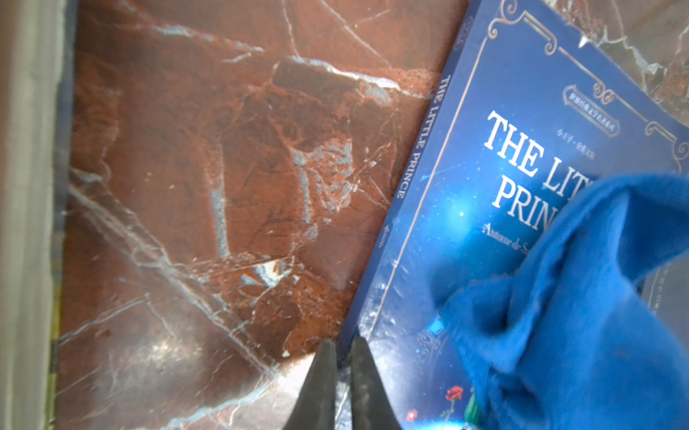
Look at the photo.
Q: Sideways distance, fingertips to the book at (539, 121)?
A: 3.6 inches right.
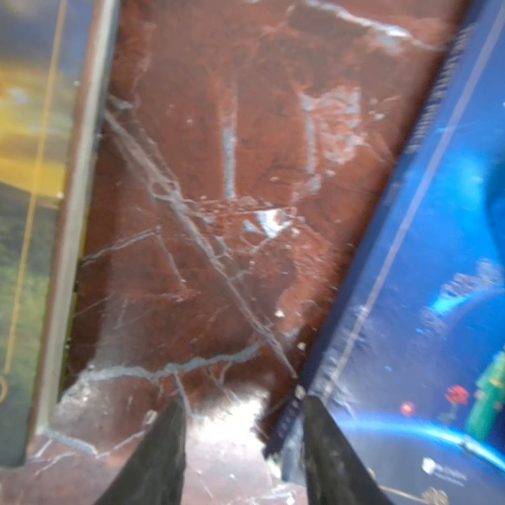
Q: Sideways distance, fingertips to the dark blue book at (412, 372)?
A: 2.6 inches right.
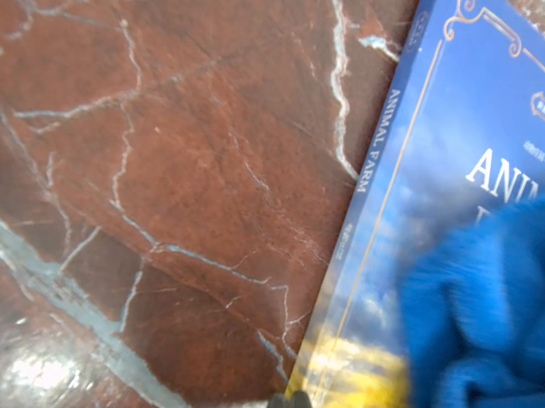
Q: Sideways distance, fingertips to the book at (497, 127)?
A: 3.2 inches right.
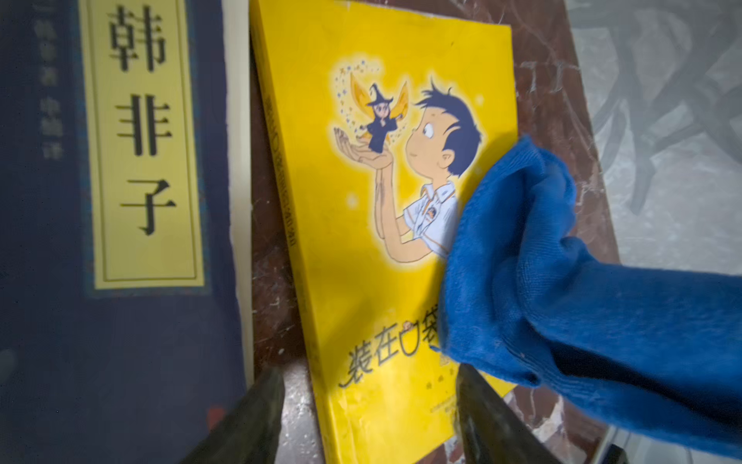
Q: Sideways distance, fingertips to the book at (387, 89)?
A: 0.4 inches right.
